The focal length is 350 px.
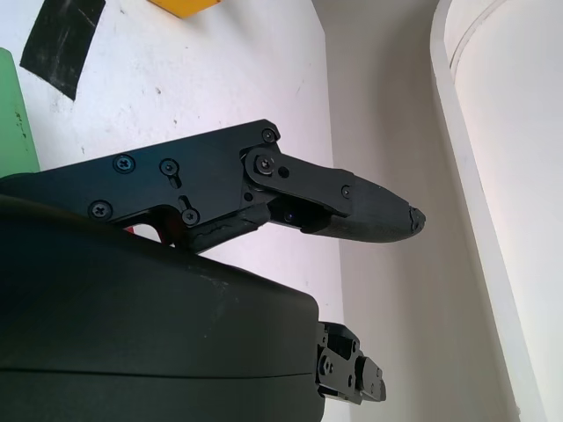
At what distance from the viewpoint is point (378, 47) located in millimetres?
1277

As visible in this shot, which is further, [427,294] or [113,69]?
[427,294]

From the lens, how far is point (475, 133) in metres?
1.105

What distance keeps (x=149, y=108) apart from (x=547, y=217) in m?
1.032

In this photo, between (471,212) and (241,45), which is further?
(471,212)

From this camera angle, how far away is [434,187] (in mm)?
993

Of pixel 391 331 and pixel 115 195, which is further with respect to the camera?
pixel 391 331

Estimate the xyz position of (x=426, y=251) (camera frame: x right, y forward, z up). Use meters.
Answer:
(0.343, 0.862, -0.100)

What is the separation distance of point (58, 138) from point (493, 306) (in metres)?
0.736

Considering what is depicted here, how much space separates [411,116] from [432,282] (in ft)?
1.884

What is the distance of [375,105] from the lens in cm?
118.3

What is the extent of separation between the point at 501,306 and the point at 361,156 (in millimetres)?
604

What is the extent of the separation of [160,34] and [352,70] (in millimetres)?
1105

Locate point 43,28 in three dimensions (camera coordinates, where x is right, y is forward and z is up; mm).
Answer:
(-133, 186, 100)

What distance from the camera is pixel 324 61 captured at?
3.117ft

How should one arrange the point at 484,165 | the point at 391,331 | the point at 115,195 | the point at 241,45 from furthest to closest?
1. the point at 484,165
2. the point at 391,331
3. the point at 241,45
4. the point at 115,195

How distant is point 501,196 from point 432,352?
1.685 ft

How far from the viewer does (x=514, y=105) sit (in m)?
1.088

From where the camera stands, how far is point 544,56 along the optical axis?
1.111 metres

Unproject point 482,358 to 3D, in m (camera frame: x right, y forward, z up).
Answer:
(0.400, 0.708, -0.303)

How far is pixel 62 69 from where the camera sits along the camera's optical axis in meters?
0.193

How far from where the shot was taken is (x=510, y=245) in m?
0.920

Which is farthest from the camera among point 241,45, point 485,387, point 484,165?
point 484,165
